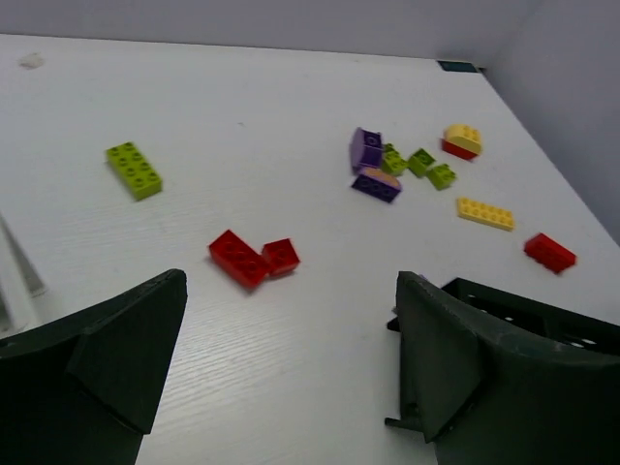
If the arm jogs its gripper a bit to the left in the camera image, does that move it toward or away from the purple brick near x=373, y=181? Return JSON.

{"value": "away from"}

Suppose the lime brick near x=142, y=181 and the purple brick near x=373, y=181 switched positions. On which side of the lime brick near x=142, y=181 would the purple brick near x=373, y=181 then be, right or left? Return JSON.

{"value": "left"}

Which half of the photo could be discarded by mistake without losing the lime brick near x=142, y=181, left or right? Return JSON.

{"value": "right"}

